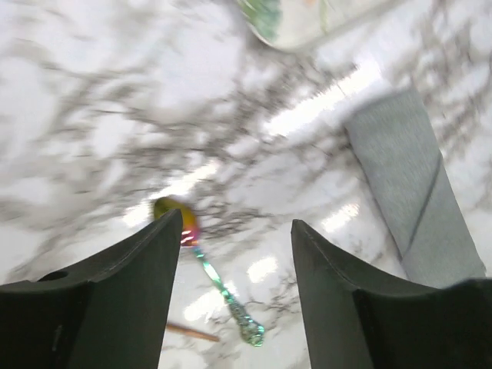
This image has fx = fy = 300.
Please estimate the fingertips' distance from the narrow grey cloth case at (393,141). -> Looks like 25.1 centimetres.
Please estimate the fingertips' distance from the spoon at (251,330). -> Looks like 24.7 centimetres.
